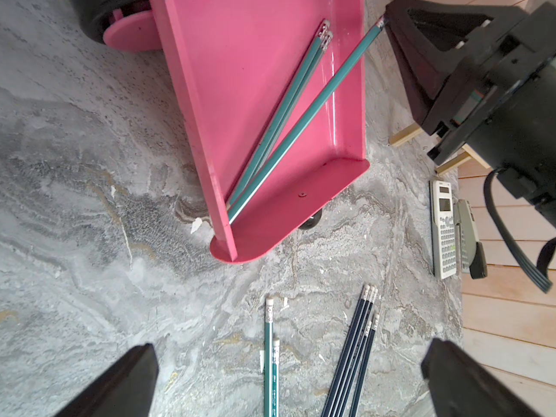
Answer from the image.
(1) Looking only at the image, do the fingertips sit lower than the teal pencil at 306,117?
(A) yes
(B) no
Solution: A
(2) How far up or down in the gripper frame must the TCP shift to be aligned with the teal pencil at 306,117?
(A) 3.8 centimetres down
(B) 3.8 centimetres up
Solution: B
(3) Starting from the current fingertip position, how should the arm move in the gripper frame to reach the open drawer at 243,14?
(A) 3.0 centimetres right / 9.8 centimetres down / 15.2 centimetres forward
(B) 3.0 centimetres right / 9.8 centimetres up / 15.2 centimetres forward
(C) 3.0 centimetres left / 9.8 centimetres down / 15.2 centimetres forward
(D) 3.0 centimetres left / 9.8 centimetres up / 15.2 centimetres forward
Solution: D
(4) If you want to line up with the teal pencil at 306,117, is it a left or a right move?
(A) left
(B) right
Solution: B
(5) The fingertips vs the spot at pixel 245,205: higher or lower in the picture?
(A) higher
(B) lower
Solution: B
